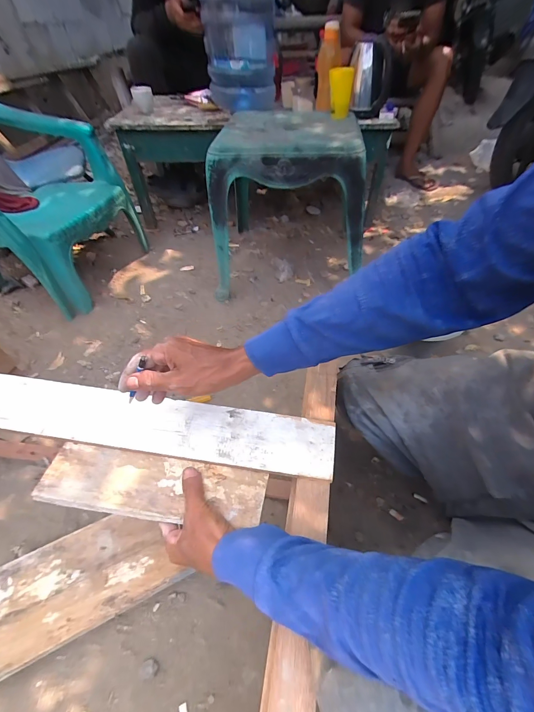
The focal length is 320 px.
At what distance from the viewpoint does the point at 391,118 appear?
1137 millimetres

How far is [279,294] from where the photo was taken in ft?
3.670

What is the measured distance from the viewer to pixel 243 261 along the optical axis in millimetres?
1261

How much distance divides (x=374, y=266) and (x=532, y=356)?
13.06 inches

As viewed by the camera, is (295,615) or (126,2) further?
(126,2)

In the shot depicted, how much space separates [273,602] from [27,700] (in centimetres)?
50.6

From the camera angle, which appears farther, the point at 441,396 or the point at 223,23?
the point at 223,23

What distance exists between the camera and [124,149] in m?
1.193

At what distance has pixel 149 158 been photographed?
1.226m

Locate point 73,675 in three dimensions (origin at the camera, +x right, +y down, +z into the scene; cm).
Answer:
(-30.8, 51.3, 51.8)

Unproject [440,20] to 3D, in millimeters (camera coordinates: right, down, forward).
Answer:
(659, -1263, 1229)

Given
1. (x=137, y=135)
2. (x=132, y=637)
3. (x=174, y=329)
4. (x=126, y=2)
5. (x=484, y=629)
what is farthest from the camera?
(x=126, y=2)

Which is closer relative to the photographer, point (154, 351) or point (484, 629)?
point (484, 629)

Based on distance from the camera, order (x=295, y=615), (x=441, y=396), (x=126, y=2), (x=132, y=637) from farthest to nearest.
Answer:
(x=126, y=2) → (x=132, y=637) → (x=441, y=396) → (x=295, y=615)

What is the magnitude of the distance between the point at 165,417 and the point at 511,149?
165.4cm

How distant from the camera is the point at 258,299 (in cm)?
111.4

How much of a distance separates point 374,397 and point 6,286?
3.997 feet

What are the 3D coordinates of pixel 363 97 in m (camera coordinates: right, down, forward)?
(0.343, -0.908, 1.156)

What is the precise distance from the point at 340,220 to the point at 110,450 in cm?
130.0

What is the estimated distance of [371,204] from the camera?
1.424 m

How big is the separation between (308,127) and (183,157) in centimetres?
51.7

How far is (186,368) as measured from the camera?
0.391 meters

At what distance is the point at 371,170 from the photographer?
1.271m
